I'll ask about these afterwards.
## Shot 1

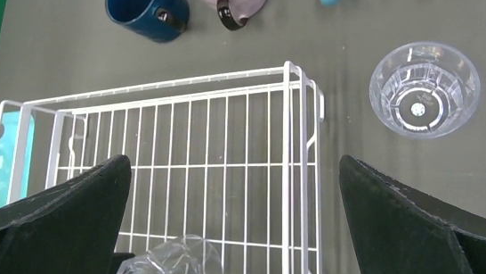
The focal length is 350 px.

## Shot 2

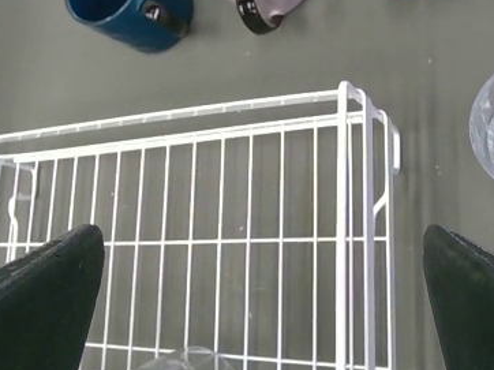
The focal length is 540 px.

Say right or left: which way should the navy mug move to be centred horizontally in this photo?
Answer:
right
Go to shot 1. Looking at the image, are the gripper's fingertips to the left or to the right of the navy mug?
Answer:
right
